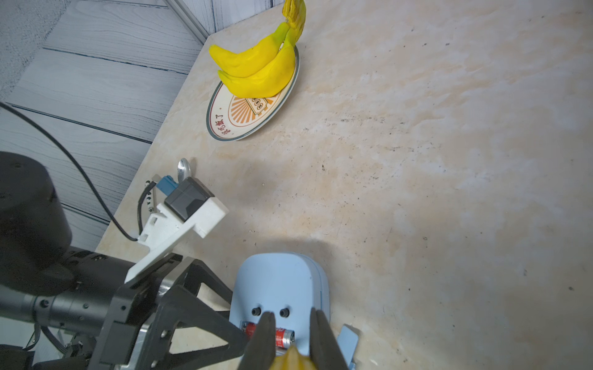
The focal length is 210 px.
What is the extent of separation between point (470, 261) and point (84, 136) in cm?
71.9

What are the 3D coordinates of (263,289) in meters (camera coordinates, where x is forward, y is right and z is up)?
(0.188, -0.027, -0.079)

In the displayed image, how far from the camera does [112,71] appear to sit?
1.652 ft

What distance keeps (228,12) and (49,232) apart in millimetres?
642

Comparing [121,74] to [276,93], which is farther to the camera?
[121,74]

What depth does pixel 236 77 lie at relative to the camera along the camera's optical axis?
1.062 ft

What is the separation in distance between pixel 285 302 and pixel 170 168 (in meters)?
0.385

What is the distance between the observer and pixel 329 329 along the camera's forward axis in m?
0.074

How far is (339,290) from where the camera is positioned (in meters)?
0.193

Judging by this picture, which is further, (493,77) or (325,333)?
(493,77)

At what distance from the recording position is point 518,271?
0.142m

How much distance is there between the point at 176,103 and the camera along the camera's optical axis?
0.538 m

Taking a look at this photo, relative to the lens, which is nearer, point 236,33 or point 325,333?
point 325,333

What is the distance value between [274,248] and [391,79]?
9.08 inches

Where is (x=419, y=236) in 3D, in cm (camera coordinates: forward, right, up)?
(17.7, 10.8, -3.2)

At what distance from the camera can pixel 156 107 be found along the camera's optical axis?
581mm

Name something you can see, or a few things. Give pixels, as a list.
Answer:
- red battery [282, 337]
- yellow-handled screwdriver [290, 360]

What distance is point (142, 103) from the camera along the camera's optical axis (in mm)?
555
